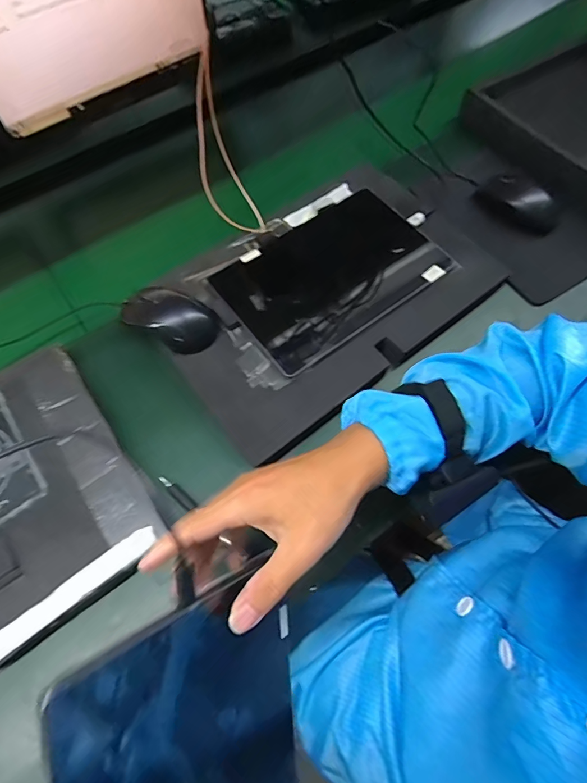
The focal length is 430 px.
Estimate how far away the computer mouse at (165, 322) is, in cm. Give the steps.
Edges: (131, 296), (213, 343)
Real size ≈ 11.0 cm
Size in pixels = sqrt((213 - 131)^2 + (343 - 296)^2) = 95 px
Depth = focal length * real size / size in pixels = 430 * 11.0 / 95 = 49.8 cm
